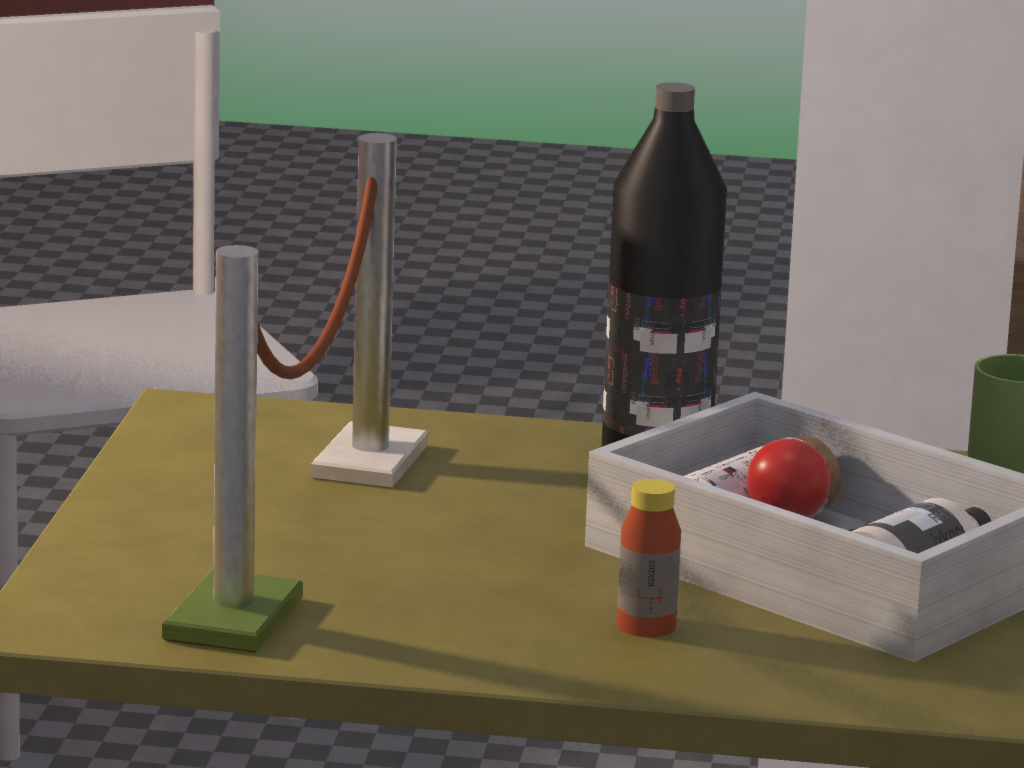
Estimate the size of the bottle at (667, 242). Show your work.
Real size ~ 26.6 cm
Opposite edges: (658, 425), (675, 82)
Size in the image = sqrt((675 - 658)**2 + (425 - 82)**2) = 343 px
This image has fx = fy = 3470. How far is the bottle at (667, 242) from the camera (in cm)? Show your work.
Distance from the camera = focal length * real size / size in the image = 3470 * 26.6 / 343 = 269.1 cm
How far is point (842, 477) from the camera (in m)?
2.660
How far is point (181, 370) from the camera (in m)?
4.367
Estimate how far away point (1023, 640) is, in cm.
245.2
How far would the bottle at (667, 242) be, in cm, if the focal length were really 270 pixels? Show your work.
Distance from the camera = focal length * real size / size in the image = 270 * 26.6 / 343 = 20.9 cm
